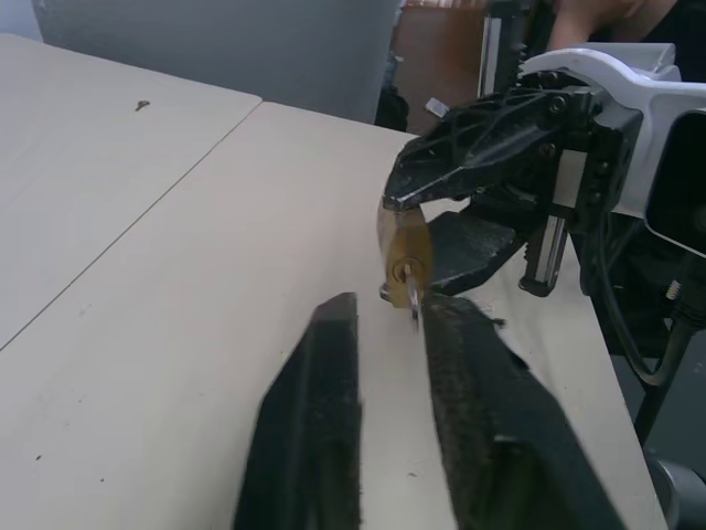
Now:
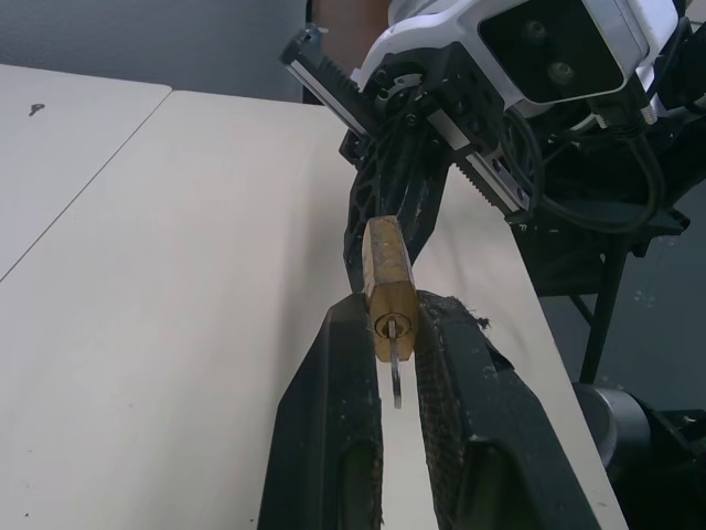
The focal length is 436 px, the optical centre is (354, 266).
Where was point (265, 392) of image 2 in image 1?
hidden
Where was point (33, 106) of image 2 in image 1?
[140, 102]
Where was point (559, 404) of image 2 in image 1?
[626, 467]
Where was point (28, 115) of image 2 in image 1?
[134, 110]
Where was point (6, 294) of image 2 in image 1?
[99, 269]
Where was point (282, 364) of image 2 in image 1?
hidden
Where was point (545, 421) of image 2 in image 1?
on the gripper
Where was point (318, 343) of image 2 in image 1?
on the gripper
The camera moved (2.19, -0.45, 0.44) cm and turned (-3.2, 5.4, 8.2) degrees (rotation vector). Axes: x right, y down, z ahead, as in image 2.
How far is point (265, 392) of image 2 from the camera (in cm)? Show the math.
Match in image 1: hidden, so can't triangulate
Estimated depth ≈ 24.2 cm
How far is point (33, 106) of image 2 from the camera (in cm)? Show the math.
Match in image 1: (140, 102)
Lens distortion: small
Without the rotation = (140, 102) rotated by (3.2, -5.4, -8.2) degrees = (56, 102)
Disparity in x = 56 - 33 = 23 px
Pixels from centre = 56 - 354 = -298 px
Depth = (focal length · move right - pixels from centre · move ahead) / disparity = (436 · 2.19 - (-298) · 0.44) / 23 = (954.84 - (-131.12)) / 23 = 1085.96 / 23 = 47.2 cm
